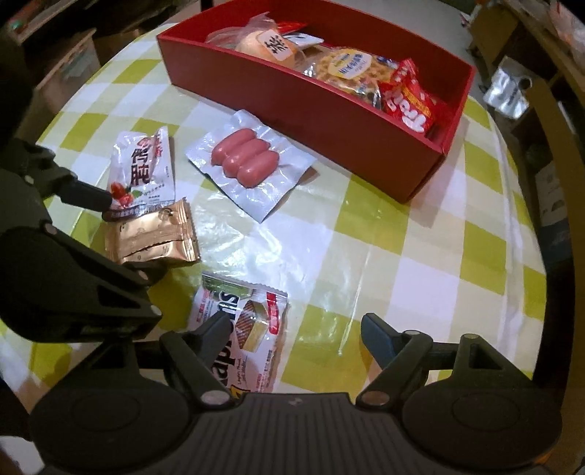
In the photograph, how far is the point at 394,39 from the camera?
0.719ft

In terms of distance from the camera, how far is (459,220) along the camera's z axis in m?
0.20

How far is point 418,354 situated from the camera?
0.07 m

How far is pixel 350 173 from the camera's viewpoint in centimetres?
21.0

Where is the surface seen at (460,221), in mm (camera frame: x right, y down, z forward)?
(142, -28, 202)

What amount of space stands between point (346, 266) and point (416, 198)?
3.42 inches

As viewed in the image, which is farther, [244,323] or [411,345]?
[244,323]

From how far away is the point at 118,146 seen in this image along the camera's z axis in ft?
0.63

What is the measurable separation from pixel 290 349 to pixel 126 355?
0.12 m

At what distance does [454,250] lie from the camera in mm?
193

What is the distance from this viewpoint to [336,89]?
0.15 meters

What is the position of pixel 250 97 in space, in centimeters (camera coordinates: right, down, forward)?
(-3.7, -13.0, 19.8)

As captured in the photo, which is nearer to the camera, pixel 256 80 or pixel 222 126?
pixel 256 80

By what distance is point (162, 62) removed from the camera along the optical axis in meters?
0.26

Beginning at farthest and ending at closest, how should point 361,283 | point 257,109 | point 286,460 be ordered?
1. point 257,109
2. point 361,283
3. point 286,460

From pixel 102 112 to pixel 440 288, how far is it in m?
0.39

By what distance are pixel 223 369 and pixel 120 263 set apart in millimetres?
107

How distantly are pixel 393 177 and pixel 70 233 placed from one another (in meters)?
0.28

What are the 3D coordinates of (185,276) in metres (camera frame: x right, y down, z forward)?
(-0.076, 0.015, 0.179)

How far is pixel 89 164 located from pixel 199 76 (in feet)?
0.46

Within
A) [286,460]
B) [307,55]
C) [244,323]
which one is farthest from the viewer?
[307,55]

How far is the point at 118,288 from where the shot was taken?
0.10m

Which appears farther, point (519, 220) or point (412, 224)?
point (519, 220)
